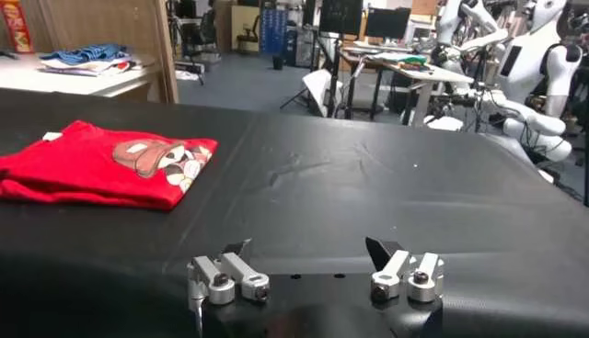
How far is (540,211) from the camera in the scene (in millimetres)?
472

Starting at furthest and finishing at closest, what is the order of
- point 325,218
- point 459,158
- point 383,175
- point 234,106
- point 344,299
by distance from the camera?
point 234,106, point 459,158, point 383,175, point 325,218, point 344,299

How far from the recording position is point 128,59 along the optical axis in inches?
47.21

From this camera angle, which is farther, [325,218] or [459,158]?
[459,158]

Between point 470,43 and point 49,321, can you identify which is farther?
point 470,43

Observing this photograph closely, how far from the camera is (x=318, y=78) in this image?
344.5 centimetres

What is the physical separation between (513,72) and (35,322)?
6.901ft

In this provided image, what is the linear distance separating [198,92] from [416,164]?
3.831 metres

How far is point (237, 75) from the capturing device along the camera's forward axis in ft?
16.497

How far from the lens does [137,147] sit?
1.572 feet

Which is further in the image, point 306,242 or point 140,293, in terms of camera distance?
point 306,242

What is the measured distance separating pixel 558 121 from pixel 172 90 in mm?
1824

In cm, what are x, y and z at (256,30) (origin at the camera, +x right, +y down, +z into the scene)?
(-89.6, -318.8, 670.5)

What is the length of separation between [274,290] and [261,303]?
0.011 metres

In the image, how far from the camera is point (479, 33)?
262.2cm

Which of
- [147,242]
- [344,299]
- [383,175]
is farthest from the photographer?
[383,175]

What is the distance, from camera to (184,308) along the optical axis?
287 millimetres

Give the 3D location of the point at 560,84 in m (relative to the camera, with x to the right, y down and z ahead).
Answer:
(1.277, -0.433, 1.456)

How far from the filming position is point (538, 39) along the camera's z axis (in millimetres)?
1565

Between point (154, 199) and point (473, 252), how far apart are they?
0.417 meters

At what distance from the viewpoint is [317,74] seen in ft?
11.433

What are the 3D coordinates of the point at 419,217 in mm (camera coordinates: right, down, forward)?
(177, 62, 436)

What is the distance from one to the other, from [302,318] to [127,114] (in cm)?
74.1
